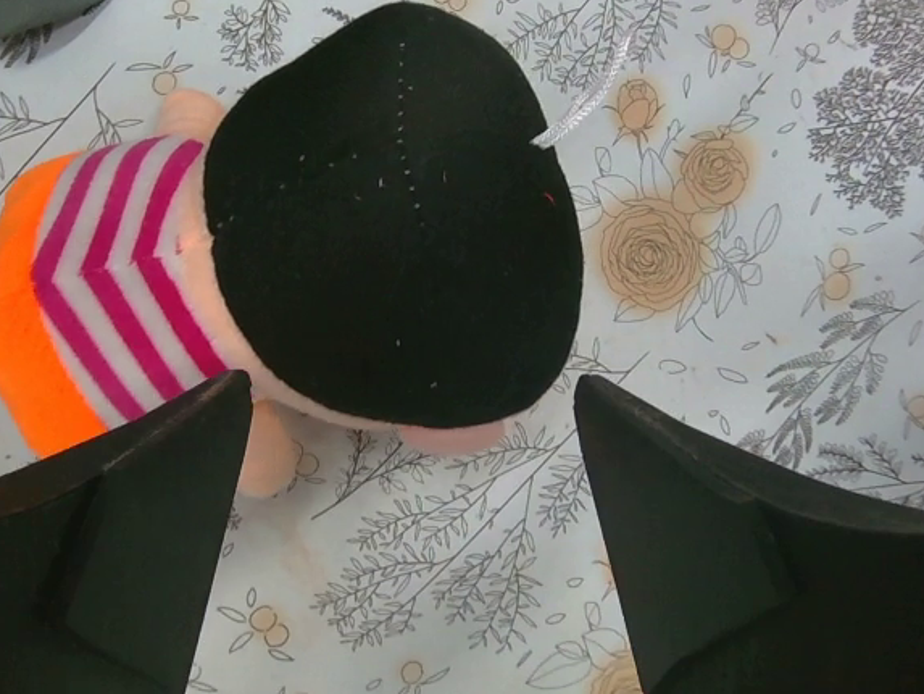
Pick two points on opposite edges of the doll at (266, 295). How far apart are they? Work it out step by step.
True span ≈ 15.2 cm
Endpoints: (7, 403), (561, 174)
Span in the image = sqrt((561 - 7)^2 + (403 - 174)^2) = 599 px
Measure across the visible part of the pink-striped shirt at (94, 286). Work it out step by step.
True span ≈ 3.5 cm
Endpoints: (36, 294), (183, 276)
Span in the image = sqrt((183 - 36)^2 + (294 - 276)^2) = 148 px
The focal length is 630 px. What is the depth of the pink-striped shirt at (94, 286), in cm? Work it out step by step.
Depth = focal length * true span / span in the image = 630 * 3.5 / 148 = 14.9 cm
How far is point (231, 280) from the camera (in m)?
0.15
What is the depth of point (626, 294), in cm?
23.9
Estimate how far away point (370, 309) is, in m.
0.14
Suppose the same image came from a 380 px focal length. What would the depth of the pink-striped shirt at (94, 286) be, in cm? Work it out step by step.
Depth = focal length * true span / span in the image = 380 * 3.5 / 148 = 9.0 cm
